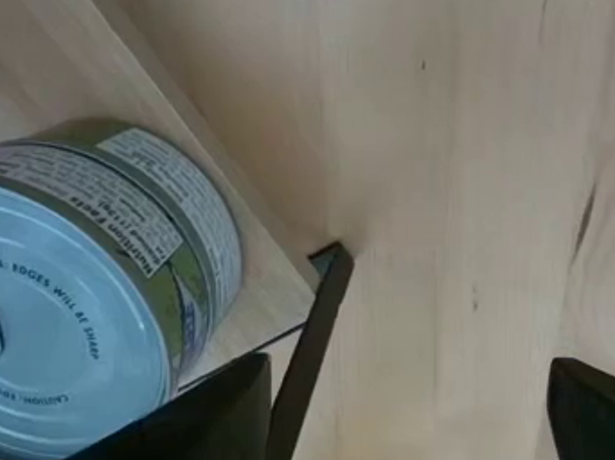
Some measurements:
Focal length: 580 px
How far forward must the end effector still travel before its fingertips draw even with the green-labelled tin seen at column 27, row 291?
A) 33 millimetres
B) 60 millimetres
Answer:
A) 33 millimetres
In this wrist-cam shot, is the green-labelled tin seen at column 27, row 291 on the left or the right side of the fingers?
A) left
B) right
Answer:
A) left
